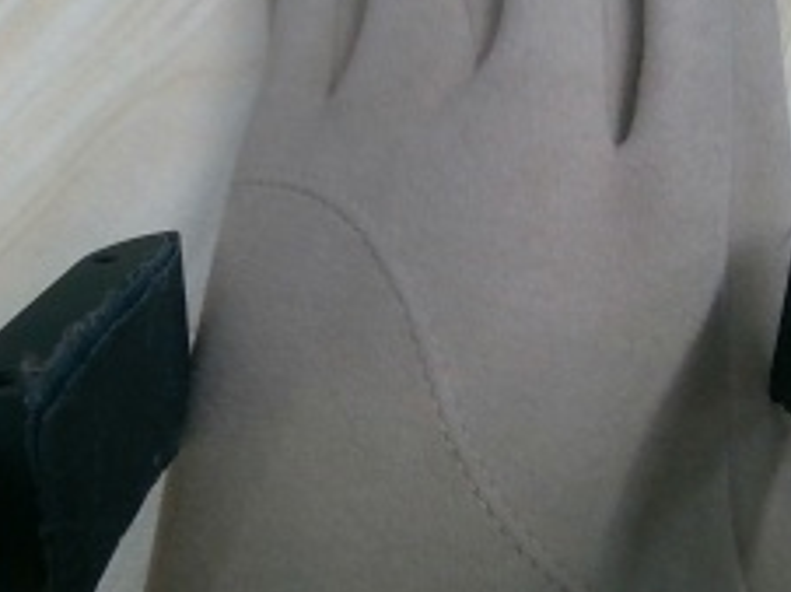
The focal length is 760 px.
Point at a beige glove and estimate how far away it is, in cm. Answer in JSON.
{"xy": [579, 145], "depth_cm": 12.5}
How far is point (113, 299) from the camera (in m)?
0.078
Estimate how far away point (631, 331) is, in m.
0.106
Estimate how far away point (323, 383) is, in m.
0.100
